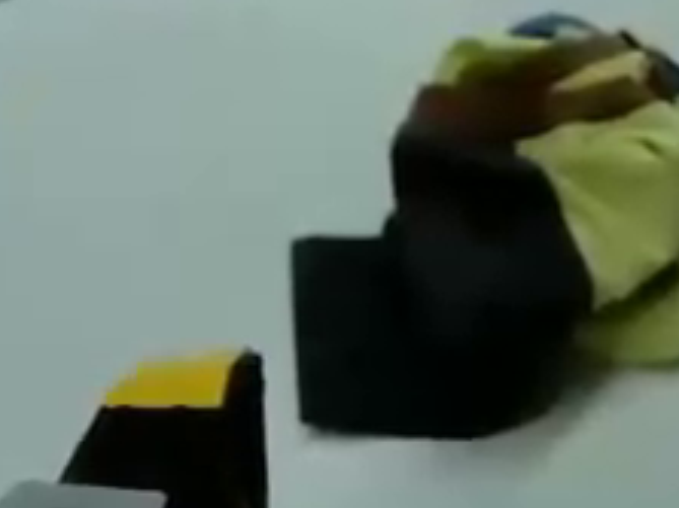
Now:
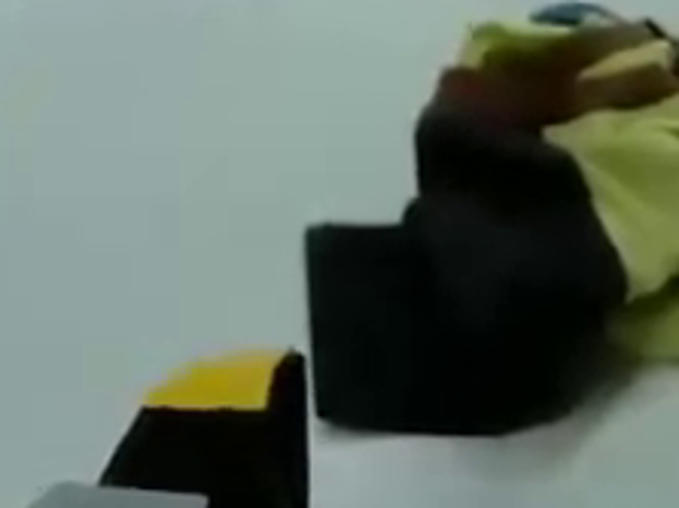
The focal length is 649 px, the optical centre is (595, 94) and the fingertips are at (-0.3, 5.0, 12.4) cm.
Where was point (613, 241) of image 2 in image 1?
[581, 251]
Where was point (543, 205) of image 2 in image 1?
[515, 216]
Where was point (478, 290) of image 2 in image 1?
[456, 300]
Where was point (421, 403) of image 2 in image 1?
[402, 407]
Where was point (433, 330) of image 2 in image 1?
[413, 337]
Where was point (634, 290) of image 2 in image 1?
[601, 298]
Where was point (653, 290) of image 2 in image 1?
[620, 297]
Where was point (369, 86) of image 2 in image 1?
[353, 101]
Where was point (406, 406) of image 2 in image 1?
[388, 410]
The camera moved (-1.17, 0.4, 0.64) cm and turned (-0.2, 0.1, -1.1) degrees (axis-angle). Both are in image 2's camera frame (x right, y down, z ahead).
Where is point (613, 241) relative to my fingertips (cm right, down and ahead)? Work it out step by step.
Same point in image 1: (581, 251)
Lens distortion: small
Without the rotation = (581, 251) rotated by (0.2, -0.1, 1.1) degrees = (577, 248)
Shift in x = 577 - 613 = -36 px
Pixels from centre = 577 - 595 = -18 px
Depth = (focal length * move right - pixels from centre * move ahead) / shift = (649 * (-1.17) - (-18) * 0.64) / (-36) = (-759.33 - (-11.52)) / (-36) = -747.81 / (-36) = 20.8 cm
Right of the camera = (x - centre x) * depth / focal length = (613 - 595) * 20.8 / 649 = 0.6 cm
Down from the camera = (y - centre y) * depth / focal length = (241 - 94) * 20.8 / 649 = 4.7 cm
From the fingertips = (right, down, depth) - fingertips = (0.6, 4.7, 20.8) - (-0.3, 5.0, 12.4) = (0.9, -0.3, 8.4) cm
Between the fingers? no
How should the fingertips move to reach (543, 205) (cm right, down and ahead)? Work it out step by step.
Same point in image 1: (515, 216)
Lens distortion: small
Without the rotation = (515, 216) rotated by (0.2, -0.1, 1.1) degrees = (512, 212)
Shift in x = 512 - 543 = -31 px
Pixels from centre = 512 - 595 = -83 px
Depth = (focal length * move right - pixels from centre * move ahead) / shift = (649 * (-1.17) - (-83) * 0.64) / (-31) = (-759.33 - (-53.12)) / (-31) = -706.21 / (-31) = 22.8 cm
Right of the camera = (x - centre x) * depth / focal length = (543 - 595) * 22.8 / 649 = -1.8 cm
Down from the camera = (y - centre y) * depth / focal length = (205 - 94) * 22.8 / 649 = 3.9 cm
From the fingertips = (right, down, depth) - fingertips = (-1.8, 3.9, 22.8) - (-0.3, 5.0, 12.4) = (-1.5, -1.1, 10.4) cm
Between the fingers? no
